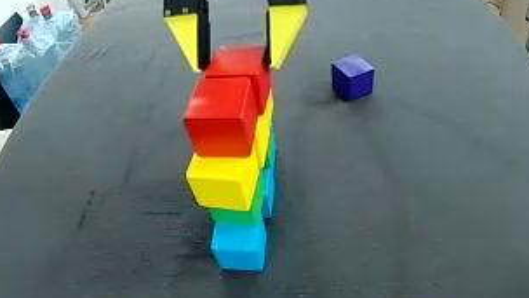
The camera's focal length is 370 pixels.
If a printed copy of the photo were rotated by 180 degrees once, where would the purple cube at (352, 74) be, left or right?
left
With focus locked on the red cube at (220, 117), does the purple cube at (352, 74) sit behind the focus or in front of the focus?
behind the focus
Stretching a string straight from the camera to each, which of the purple cube at (352, 74) or the red cube at (220, 117) needs less string?
the red cube
Suppose the gripper picks items starting from the bottom of the frame and working up. Which of the blue cube at (235, 243) or the purple cube at (352, 74) does it pick second?
the purple cube
Were the wrist camera rolled upside down about its lens axis, would the red cube at (220, 117) show up to the left or right of the purple cube at (352, 74)?
right
